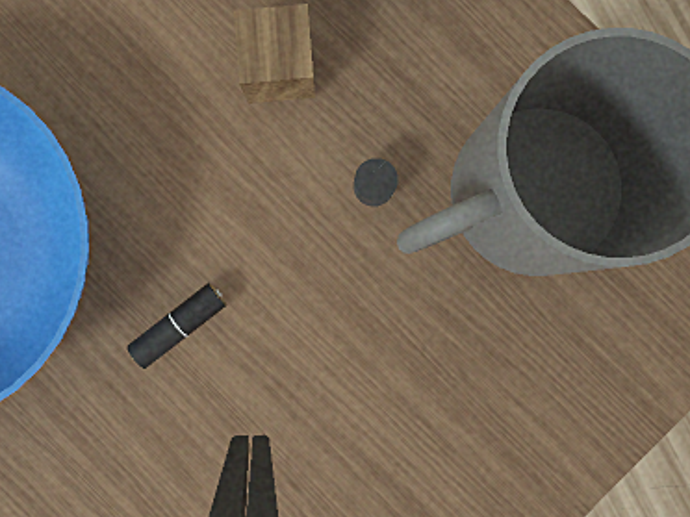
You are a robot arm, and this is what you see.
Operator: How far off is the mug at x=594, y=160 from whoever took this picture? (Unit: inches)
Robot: 14 inches from the camera.
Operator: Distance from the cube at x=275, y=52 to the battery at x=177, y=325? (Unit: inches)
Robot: approx 5 inches
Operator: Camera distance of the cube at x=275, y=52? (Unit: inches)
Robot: 13 inches, roughly.
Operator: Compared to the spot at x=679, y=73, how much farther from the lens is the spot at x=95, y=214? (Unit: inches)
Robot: The spot at x=95, y=214 is 3 inches farther back.
